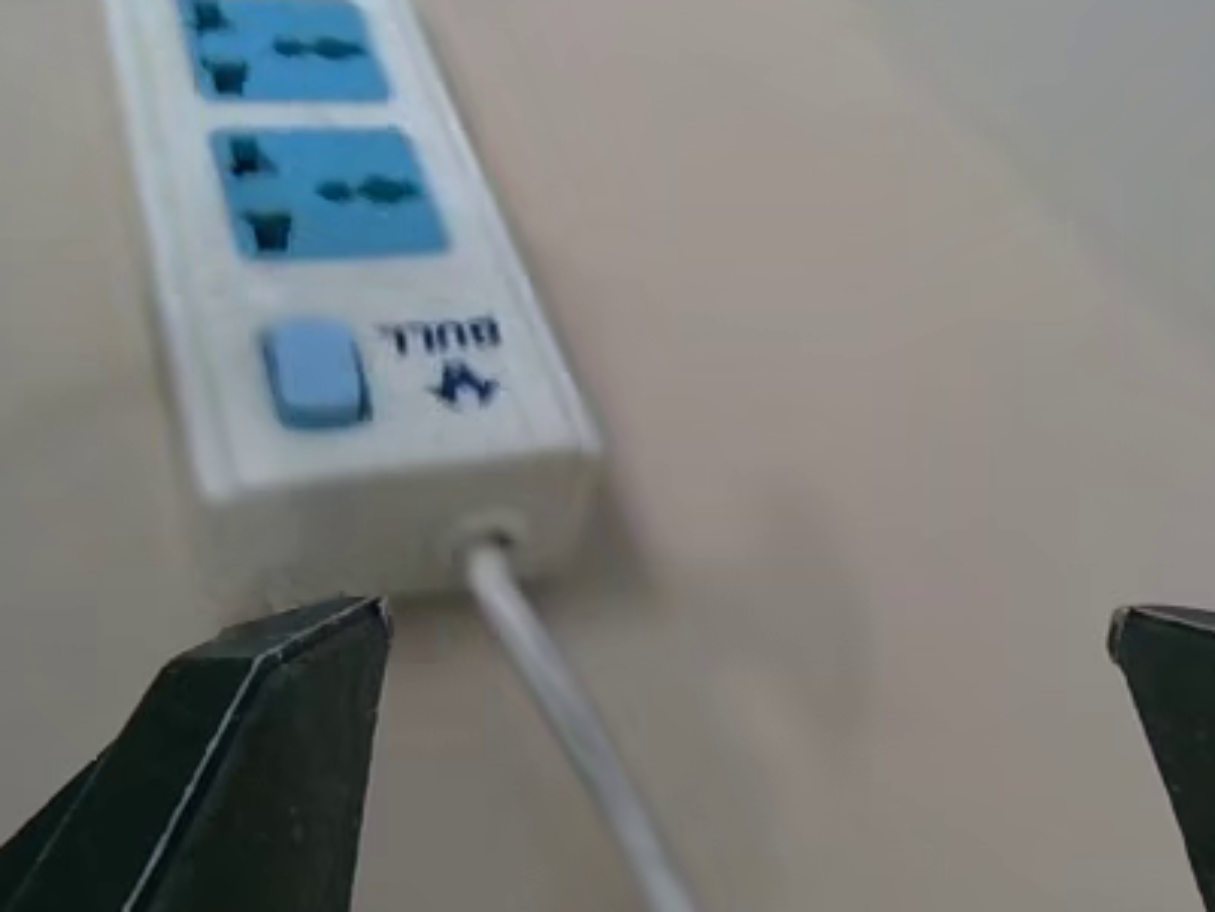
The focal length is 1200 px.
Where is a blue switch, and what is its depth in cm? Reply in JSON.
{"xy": [310, 359], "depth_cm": 18.2}
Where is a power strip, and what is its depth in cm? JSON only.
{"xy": [380, 404], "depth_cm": 18.6}
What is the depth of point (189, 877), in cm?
6.2
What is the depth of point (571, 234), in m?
0.278
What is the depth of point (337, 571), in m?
0.189
